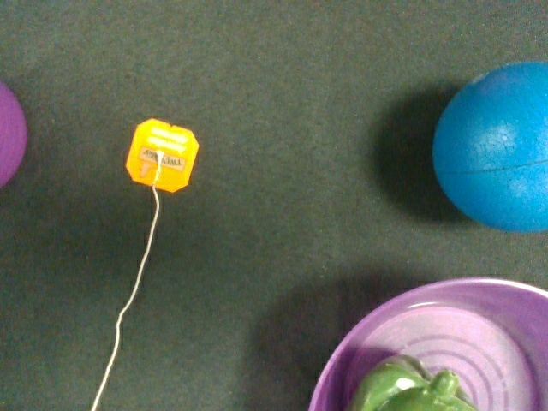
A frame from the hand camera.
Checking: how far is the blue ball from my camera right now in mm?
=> 177 millimetres
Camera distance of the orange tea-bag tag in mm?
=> 224 millimetres
